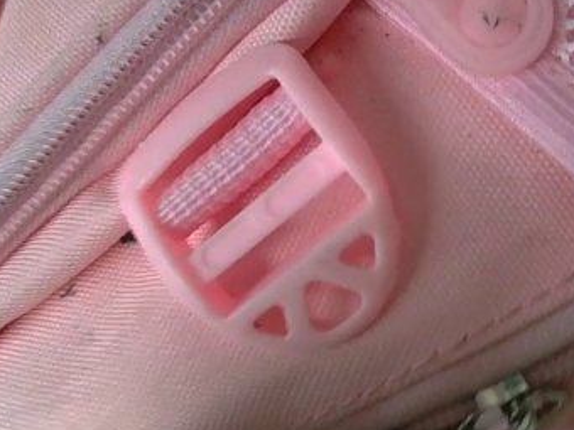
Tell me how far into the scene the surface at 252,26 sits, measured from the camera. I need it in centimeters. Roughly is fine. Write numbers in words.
Ten centimetres

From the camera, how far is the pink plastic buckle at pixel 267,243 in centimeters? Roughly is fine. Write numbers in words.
Nine centimetres

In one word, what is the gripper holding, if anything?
Nothing

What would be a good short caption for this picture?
Close-up of a pink strap buckle

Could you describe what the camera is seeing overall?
This is a close-up of pink woven fabric with a pink plastic buckle lying on it and a short piece of webbing showing through the buckle. A pale zipper runs across the upper left, and a shiny metallic piece is partly visible at the lower right. There are a few small dark marks on the fabric.

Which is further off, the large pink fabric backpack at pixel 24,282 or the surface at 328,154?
The large pink fabric backpack at pixel 24,282

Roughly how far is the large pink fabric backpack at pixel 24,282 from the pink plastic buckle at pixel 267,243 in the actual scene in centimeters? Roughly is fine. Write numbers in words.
Four centimetres

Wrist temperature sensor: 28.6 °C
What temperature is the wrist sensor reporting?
The wrist sensor is reporting 28.6 °C.

